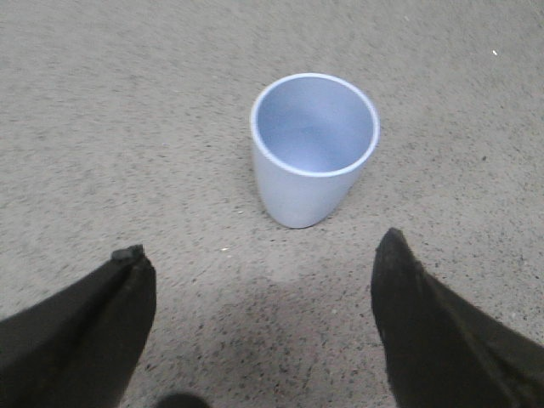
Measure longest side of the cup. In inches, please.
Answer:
Best guess, 4.2 inches.
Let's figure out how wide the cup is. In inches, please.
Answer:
I'd put it at 2.9 inches.
